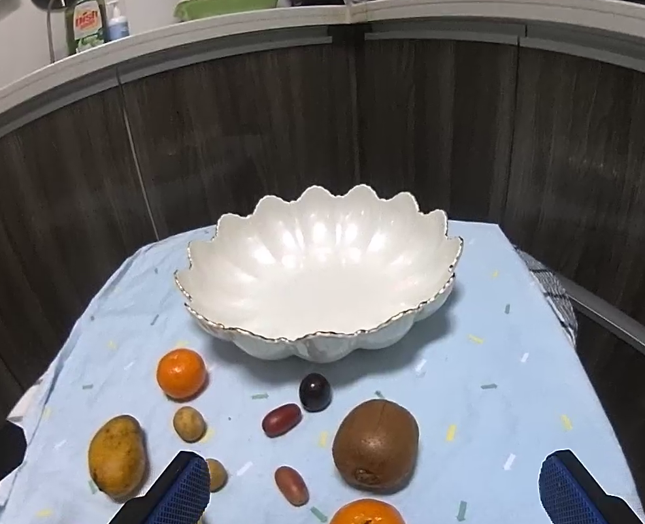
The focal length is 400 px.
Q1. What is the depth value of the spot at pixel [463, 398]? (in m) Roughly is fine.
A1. 0.30

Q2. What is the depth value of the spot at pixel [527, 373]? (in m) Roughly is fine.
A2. 0.31

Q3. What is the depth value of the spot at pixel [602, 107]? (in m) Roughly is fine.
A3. 0.36

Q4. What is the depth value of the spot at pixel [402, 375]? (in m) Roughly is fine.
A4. 0.33

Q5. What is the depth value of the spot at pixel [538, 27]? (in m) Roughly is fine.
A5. 0.40

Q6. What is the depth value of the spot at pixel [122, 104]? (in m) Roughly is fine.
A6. 0.57

